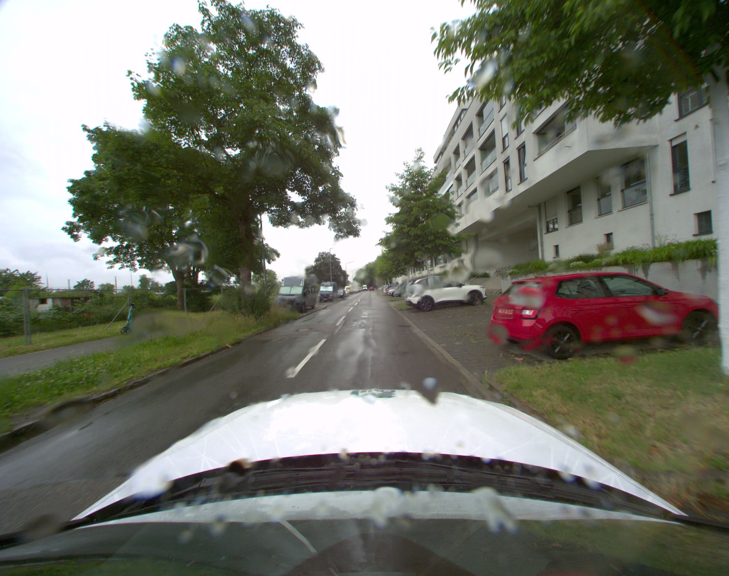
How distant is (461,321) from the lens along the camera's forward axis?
10068 mm

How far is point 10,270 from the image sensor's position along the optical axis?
56502 mm

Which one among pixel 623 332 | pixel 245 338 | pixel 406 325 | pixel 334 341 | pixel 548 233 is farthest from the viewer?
pixel 548 233

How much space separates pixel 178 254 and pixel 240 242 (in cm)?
1801

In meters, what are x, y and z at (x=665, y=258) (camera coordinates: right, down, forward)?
(10.00, -0.92, 9.22)

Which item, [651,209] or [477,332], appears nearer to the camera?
[477,332]

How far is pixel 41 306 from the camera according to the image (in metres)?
16.7

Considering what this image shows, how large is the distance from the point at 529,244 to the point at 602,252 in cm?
1777

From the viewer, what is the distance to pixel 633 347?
502 cm

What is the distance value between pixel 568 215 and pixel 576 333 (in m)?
16.7

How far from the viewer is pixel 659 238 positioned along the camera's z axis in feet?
39.9

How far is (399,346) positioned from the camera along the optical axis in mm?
6914

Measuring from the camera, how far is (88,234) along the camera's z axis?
73.5 ft

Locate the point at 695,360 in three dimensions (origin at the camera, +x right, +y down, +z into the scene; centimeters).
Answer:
(406, 91, 340)

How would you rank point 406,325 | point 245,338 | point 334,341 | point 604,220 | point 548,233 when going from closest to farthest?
point 334,341 < point 245,338 < point 406,325 < point 604,220 < point 548,233

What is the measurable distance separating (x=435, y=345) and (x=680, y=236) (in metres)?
12.6

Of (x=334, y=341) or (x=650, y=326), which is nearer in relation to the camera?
(x=650, y=326)

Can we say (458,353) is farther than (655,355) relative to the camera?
Yes

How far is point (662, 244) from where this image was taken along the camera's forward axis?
10.6 meters

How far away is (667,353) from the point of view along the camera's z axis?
4239mm

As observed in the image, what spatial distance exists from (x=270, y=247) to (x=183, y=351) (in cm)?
2228

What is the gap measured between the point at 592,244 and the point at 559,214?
11.4ft

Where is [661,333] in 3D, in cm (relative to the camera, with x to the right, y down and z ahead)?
(523, 83, 490)
